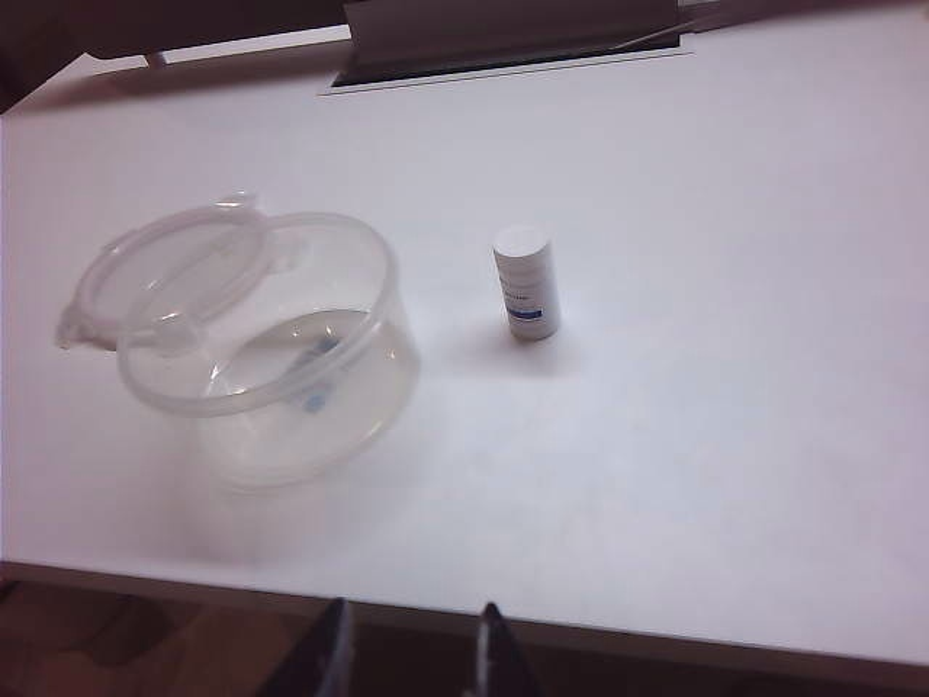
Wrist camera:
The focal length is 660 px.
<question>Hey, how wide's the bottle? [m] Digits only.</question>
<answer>0.03</answer>
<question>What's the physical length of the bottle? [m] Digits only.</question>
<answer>0.07</answer>
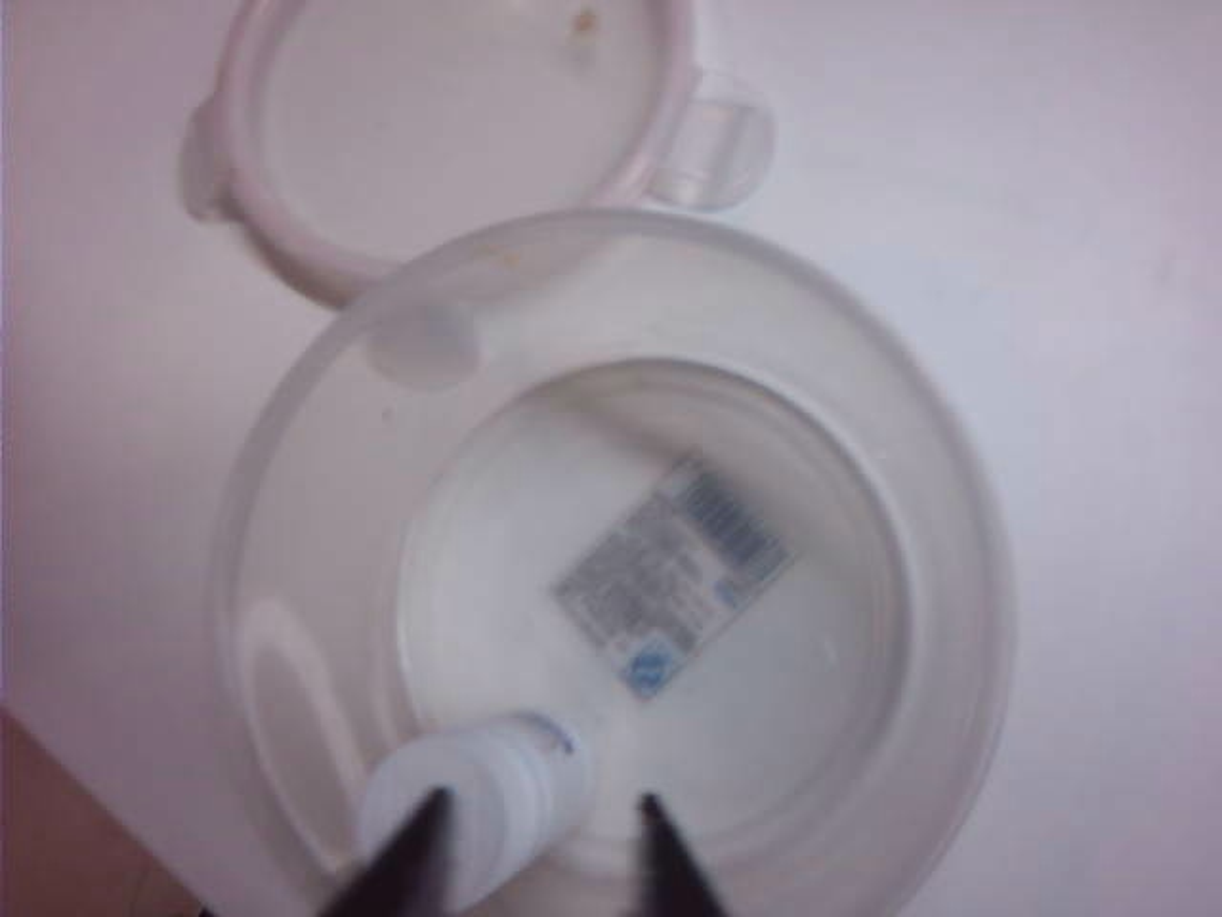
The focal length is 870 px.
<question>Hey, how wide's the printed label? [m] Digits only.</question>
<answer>0.04</answer>
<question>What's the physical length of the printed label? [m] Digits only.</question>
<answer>0.06</answer>
